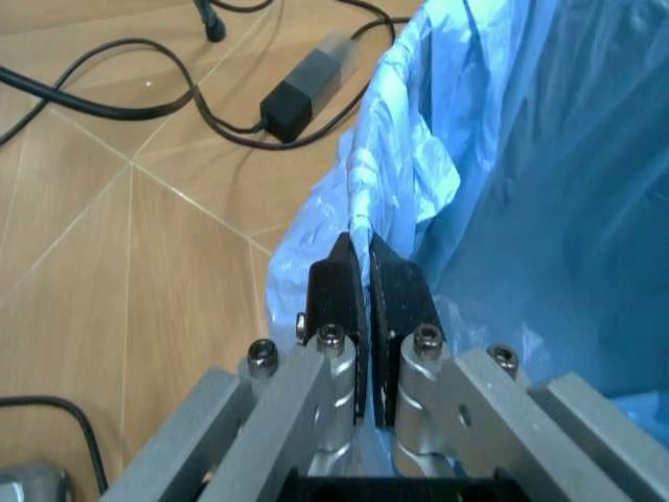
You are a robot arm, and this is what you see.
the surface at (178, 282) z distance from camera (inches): 15
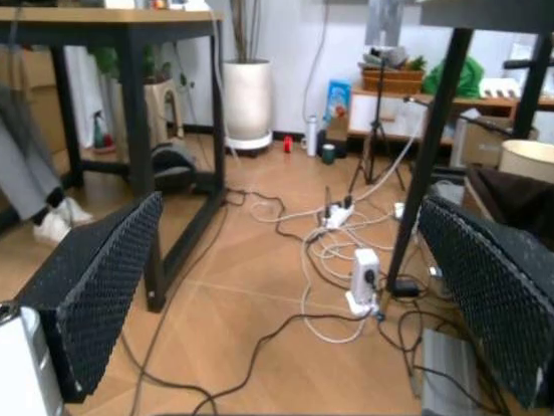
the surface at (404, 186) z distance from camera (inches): 79
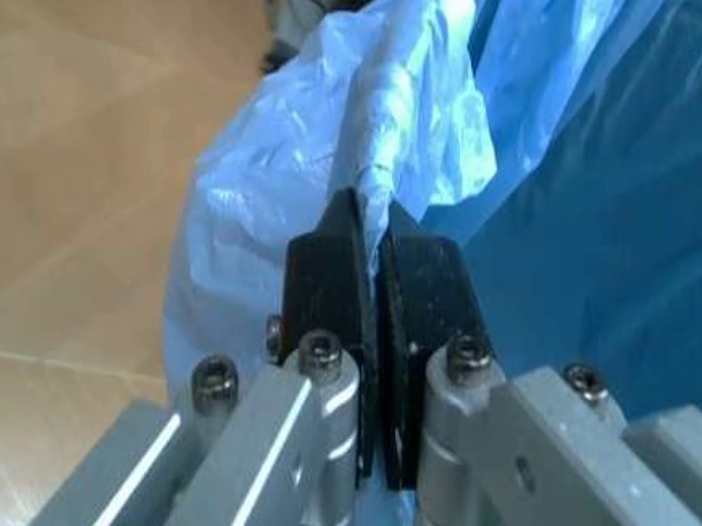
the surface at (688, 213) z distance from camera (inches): 8
